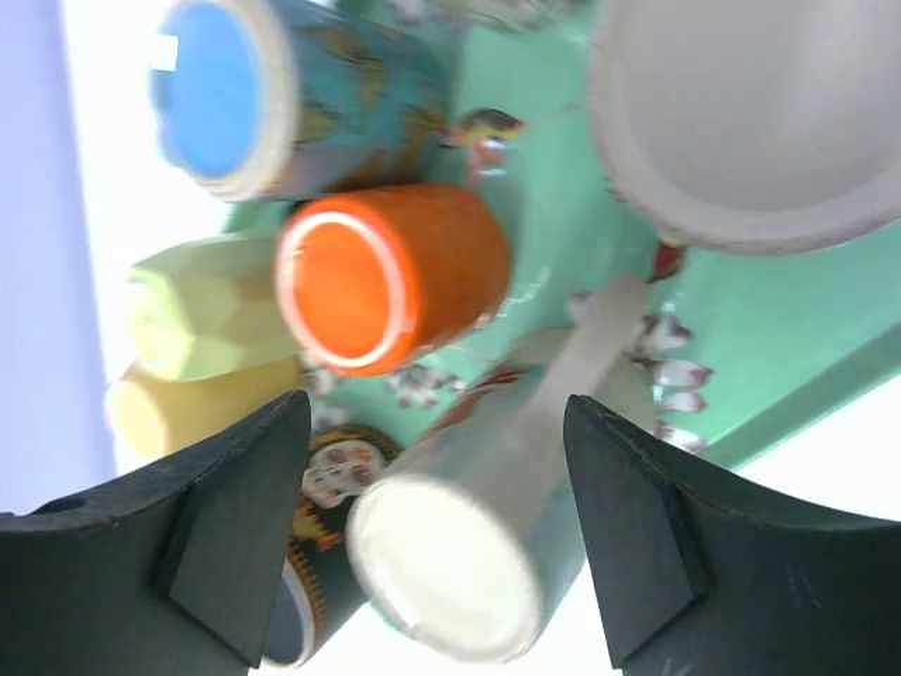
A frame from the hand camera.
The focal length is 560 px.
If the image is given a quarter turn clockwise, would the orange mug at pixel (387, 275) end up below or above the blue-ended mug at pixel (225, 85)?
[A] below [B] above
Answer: [A]
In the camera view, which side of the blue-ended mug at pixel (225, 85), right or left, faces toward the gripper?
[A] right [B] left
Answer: [A]
